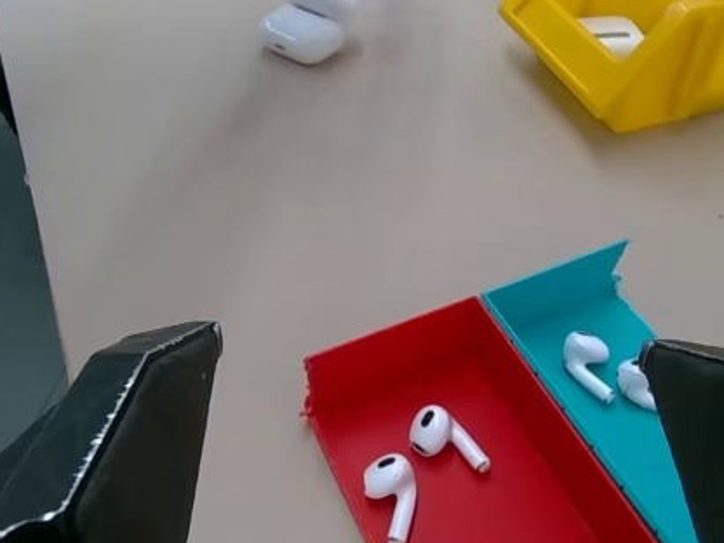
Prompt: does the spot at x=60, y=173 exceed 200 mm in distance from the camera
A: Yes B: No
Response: A

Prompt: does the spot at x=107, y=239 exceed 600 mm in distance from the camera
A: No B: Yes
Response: A

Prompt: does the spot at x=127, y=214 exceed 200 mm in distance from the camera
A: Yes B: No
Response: A

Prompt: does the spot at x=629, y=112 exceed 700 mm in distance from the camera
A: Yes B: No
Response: B

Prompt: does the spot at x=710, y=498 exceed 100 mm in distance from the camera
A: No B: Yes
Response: A

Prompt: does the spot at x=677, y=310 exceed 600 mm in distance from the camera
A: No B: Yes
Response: A

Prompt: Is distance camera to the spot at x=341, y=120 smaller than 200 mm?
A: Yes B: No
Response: B

